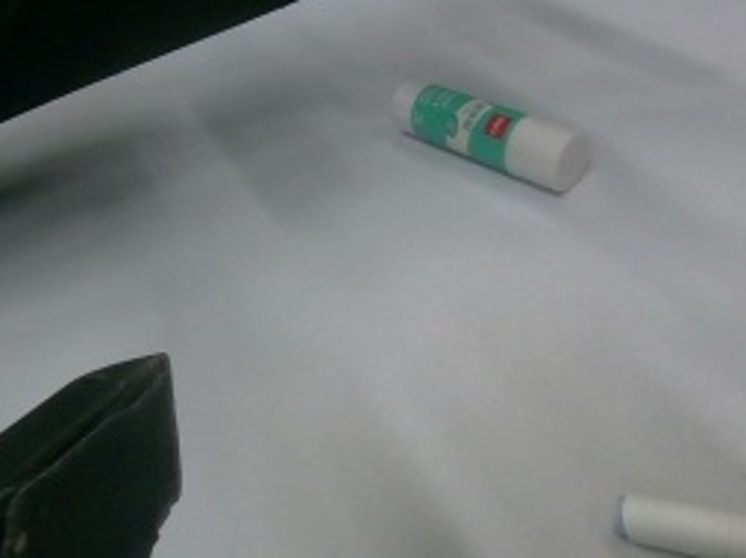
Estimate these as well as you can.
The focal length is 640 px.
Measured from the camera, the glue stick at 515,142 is 263 millimeters away.
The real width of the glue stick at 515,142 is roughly 25 millimeters.
